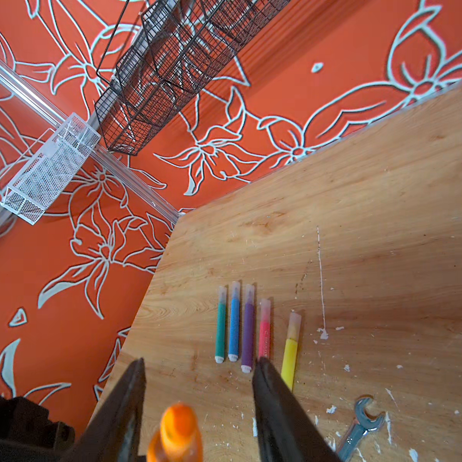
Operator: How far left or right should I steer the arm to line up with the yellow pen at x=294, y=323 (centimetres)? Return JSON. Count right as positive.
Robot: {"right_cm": 13.4}
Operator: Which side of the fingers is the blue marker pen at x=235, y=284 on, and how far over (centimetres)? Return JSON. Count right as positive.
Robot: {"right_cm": 7.3}
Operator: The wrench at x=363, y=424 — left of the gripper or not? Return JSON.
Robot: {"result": false}
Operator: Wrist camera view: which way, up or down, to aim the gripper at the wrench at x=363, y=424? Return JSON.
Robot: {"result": "down"}
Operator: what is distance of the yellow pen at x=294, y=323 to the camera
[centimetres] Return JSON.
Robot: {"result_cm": 35.7}
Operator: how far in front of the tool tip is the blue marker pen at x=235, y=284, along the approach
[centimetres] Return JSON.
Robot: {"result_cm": 33.3}
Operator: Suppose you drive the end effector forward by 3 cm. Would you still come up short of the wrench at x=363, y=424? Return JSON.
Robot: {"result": true}
